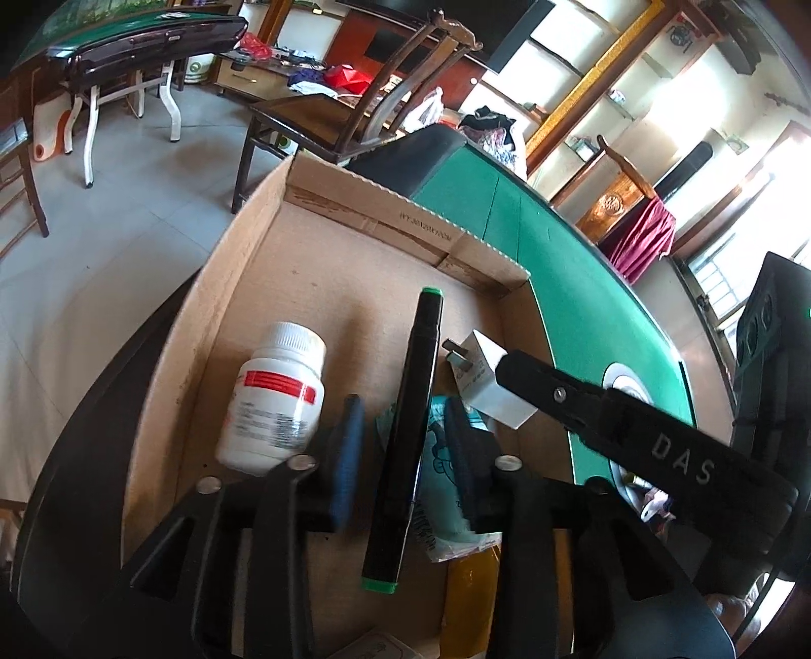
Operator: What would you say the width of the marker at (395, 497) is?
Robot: ~1.3 centimeters.
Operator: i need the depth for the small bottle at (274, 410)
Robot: ~9.4 centimeters.
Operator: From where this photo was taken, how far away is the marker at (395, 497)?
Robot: ~9.6 centimeters.
